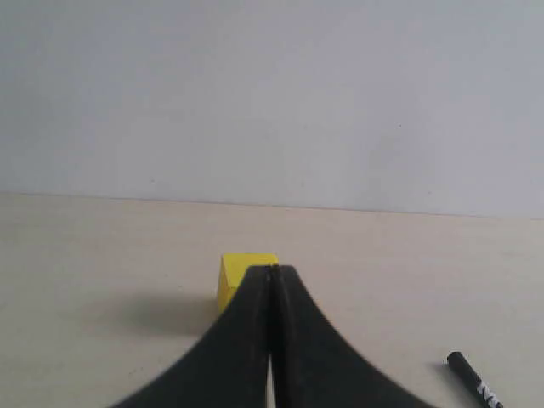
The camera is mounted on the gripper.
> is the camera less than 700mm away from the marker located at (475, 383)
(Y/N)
Y.
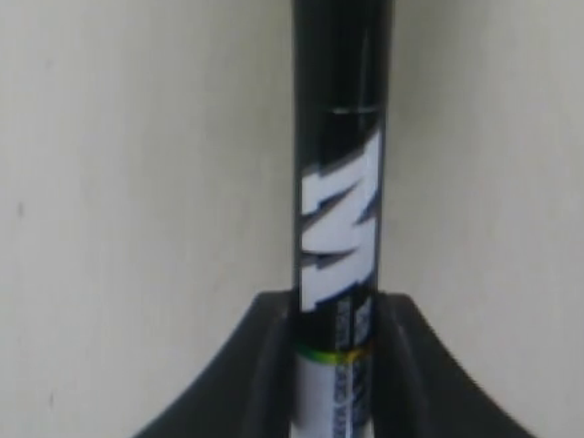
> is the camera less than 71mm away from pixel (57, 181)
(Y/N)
N.
